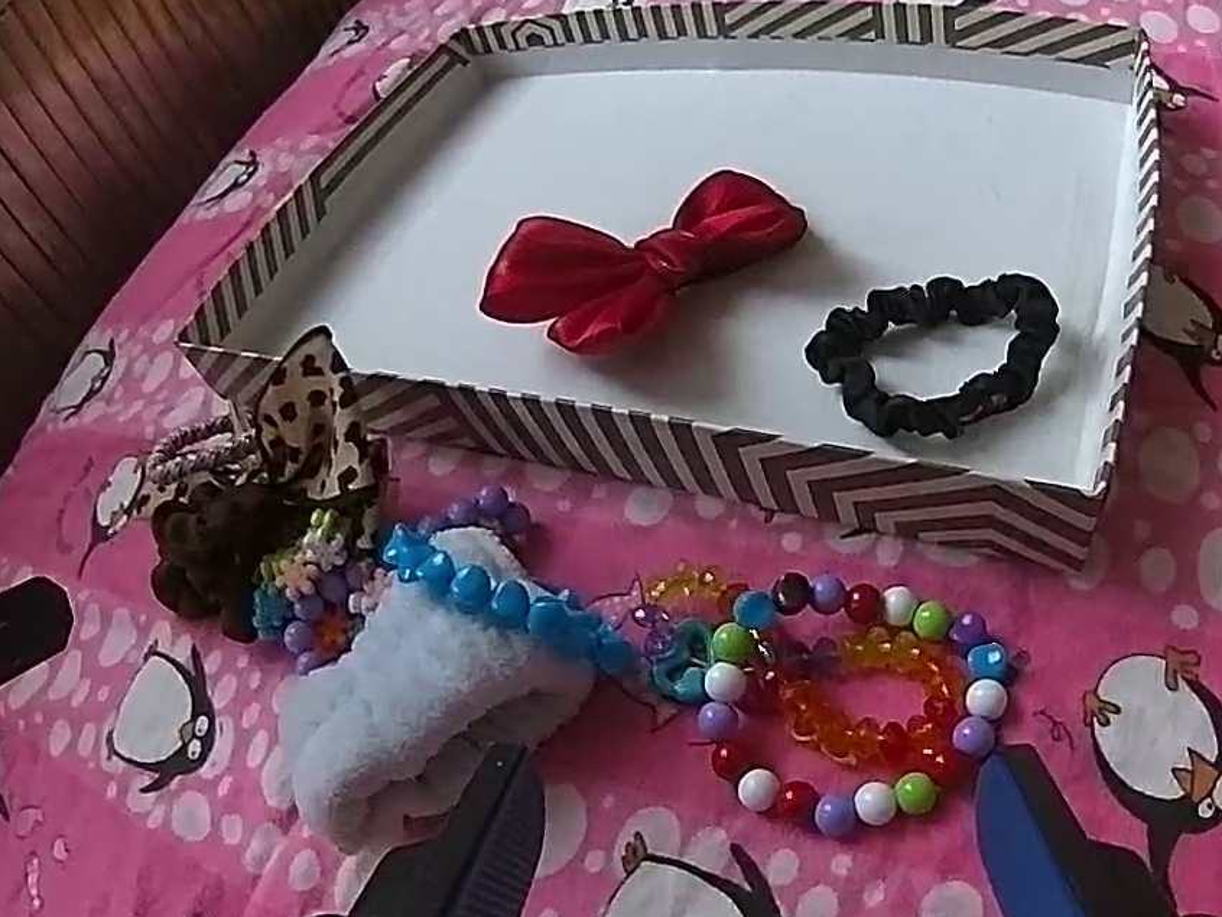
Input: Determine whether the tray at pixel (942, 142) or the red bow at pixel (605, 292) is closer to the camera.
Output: The red bow
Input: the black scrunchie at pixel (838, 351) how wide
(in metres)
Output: 0.068 m
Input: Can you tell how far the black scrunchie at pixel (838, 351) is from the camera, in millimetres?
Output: 255 mm
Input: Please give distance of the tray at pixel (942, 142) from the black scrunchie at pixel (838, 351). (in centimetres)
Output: 12.4 cm
